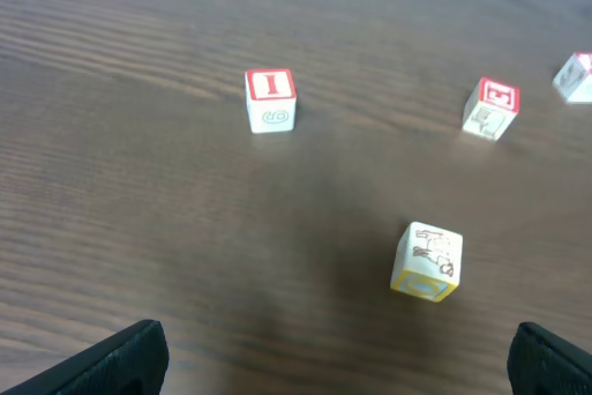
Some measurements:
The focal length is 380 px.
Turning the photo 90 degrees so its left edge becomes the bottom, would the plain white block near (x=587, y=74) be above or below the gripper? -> above
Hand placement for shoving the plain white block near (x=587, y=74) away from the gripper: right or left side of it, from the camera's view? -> left
